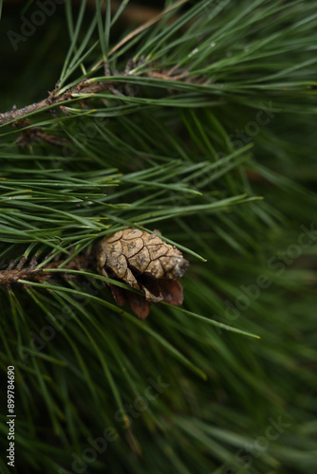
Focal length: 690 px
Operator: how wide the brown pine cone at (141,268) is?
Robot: 1.4in
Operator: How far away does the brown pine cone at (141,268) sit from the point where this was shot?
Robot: 12.3in
